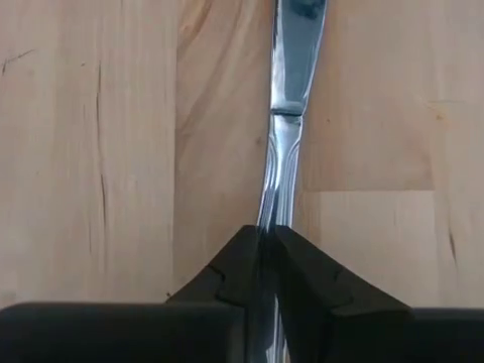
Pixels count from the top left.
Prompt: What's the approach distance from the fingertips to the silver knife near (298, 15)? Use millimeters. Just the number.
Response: 5

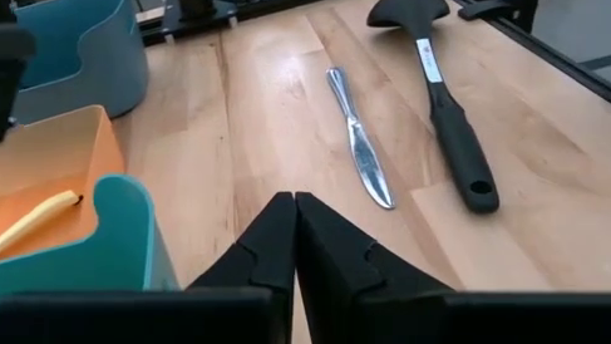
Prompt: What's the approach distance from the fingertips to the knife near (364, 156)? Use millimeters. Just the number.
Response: 247

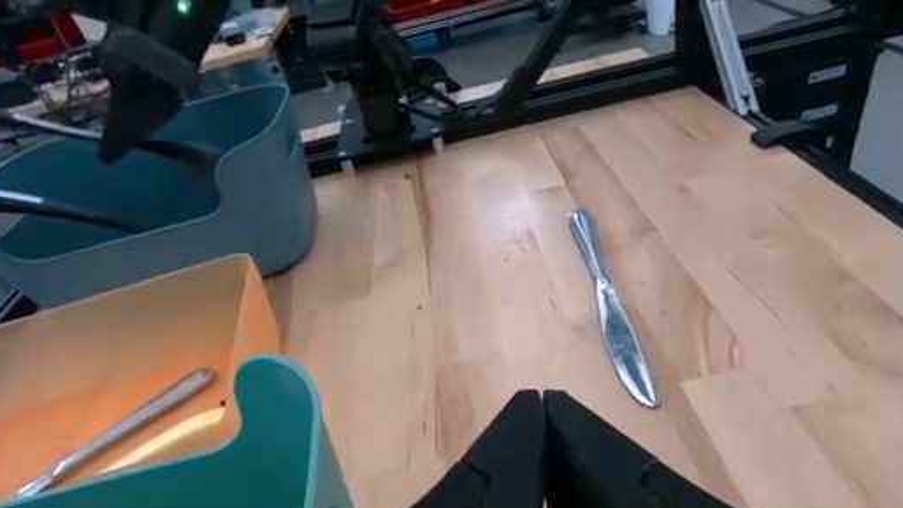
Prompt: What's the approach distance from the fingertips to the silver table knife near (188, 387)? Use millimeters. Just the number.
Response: 267

